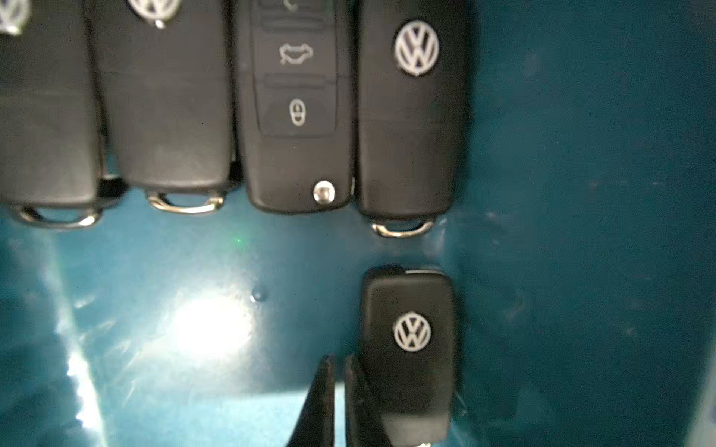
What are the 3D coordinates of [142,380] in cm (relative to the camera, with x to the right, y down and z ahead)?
(-7.4, 5.2, 9.0)

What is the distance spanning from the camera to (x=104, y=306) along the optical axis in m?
0.084

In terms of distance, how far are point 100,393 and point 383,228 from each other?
0.114 metres

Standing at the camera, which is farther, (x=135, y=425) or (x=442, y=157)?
(x=135, y=425)

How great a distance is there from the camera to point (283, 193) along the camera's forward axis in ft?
0.199

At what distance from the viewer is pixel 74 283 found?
0.267ft

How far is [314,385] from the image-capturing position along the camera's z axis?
7.6 cm

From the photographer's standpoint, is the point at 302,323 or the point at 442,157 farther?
the point at 302,323

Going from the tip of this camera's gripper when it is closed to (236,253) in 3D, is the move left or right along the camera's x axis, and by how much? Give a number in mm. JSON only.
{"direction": "left", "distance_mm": 37}

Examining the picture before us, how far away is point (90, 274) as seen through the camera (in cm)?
8.1

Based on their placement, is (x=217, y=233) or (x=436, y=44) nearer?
(x=436, y=44)

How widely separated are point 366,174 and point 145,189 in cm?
5.6

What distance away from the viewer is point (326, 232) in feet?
0.265

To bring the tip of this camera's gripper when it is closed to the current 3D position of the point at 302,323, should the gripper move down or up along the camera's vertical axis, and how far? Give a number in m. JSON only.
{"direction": "up", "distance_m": 0.019}

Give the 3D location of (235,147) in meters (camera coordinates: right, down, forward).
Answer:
(-0.029, -0.018, 0.064)

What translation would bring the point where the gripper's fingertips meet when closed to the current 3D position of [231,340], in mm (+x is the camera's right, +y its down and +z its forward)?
(-41, -13, -7)

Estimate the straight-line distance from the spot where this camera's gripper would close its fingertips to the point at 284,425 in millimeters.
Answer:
32

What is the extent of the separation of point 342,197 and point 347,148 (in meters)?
0.011

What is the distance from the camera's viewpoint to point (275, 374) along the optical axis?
0.298ft

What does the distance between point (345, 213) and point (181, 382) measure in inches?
3.30

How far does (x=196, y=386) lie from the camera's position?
0.303 ft

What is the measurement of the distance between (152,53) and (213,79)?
13 mm

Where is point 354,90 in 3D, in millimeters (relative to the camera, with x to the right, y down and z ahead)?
(2, -31, 62)

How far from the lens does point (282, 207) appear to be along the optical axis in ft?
0.201
